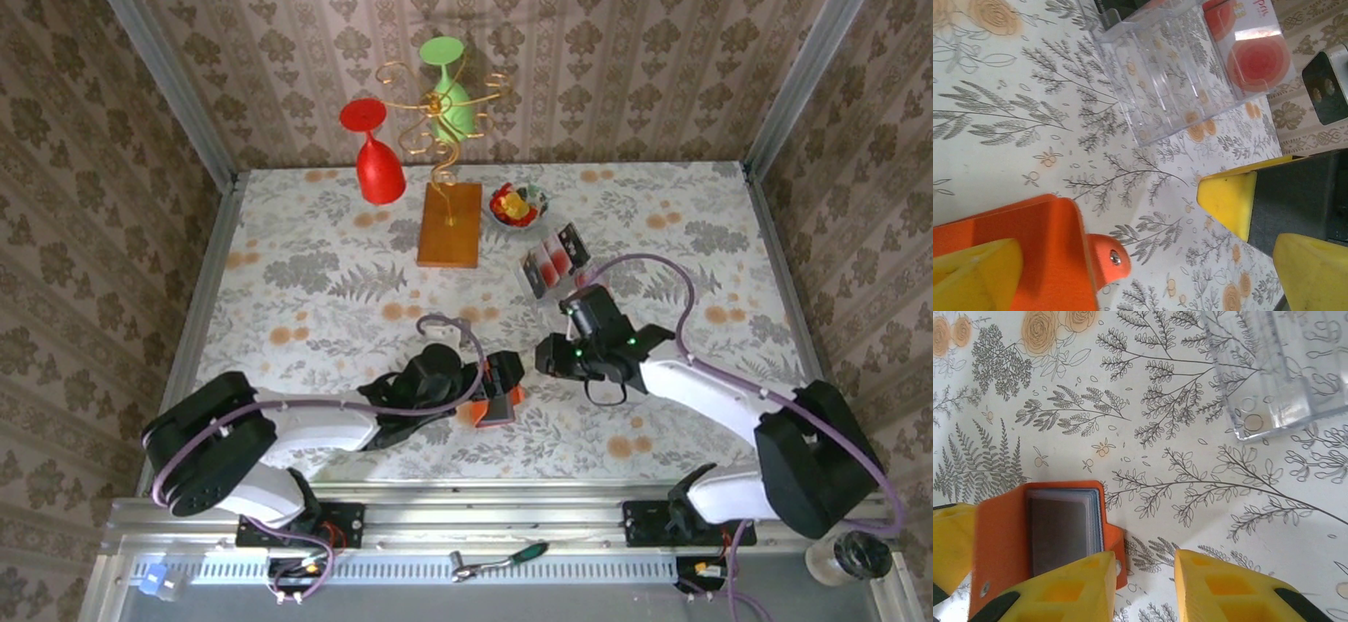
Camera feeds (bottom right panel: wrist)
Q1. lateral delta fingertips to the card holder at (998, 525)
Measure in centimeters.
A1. left by 9.2 cm

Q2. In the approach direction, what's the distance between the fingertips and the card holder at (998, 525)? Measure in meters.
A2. around 0.060 m

